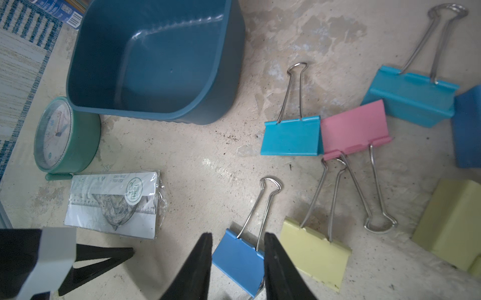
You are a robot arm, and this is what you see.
Horizontal and vertical move so the jaws point at the yellow clip located at (315, 252)?
=> right: 6.1 cm and down: 4.2 cm
Horizontal and vertical move so the jaws point at the blue clip located at (242, 256)?
=> right: 0.4 cm and down: 7.5 cm
The wrapped ruler pack located at (112, 207) sideways from the fingers: how far?
=> left: 19.8 cm
Looking down the gripper's axis, how far ahead of the tips is the blue clip located at (242, 256)?
=> about 4.1 cm
How far forward along the gripper's pointing direction does the wrapped ruler pack located at (112, 207) sit relative to the gripper's fingertips?
=> about 13.3 cm
Advance the TCP 1.1 cm along its approach direction: would it remain short of the yellow clip located at (315, 252)? Yes or no?
=> yes
